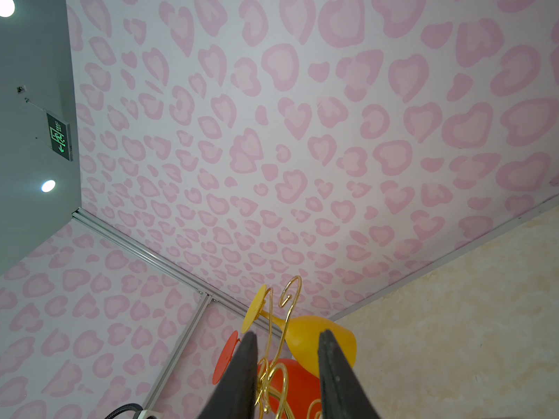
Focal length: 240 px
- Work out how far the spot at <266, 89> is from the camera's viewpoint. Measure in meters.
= 0.459
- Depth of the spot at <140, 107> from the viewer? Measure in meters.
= 0.573
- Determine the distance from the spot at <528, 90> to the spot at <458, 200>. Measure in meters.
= 0.193
